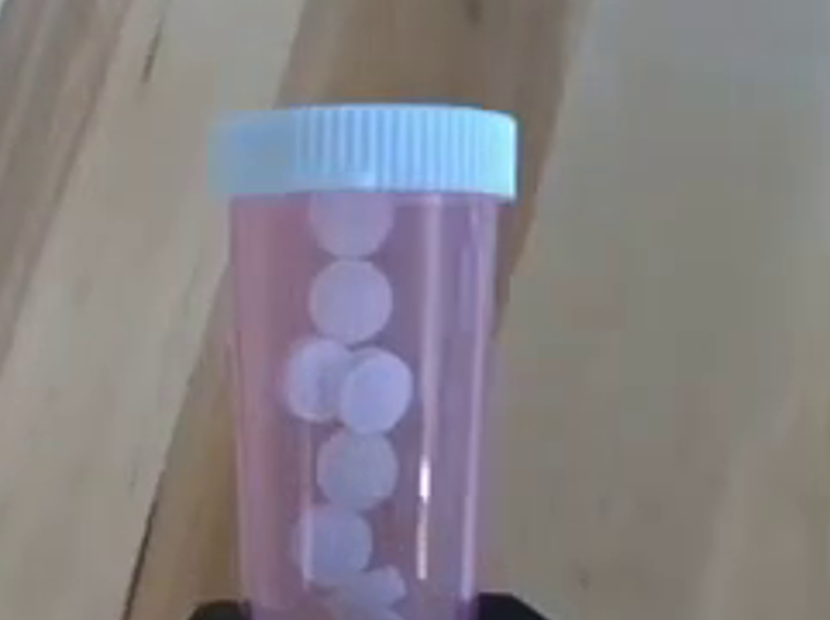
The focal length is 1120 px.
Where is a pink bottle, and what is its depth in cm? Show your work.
Pixel: (366, 191)
Opposite edges: (242, 473), (480, 473)
Apparent size = 480 - 242 = 238 px
Physical size ≈ 2.4 cm
Depth = focal length × physical size / apparent size = 1120 × 2.4 / 238 = 11.3 cm
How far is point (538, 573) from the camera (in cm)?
17.3
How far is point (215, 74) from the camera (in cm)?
17.0
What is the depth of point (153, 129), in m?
0.169
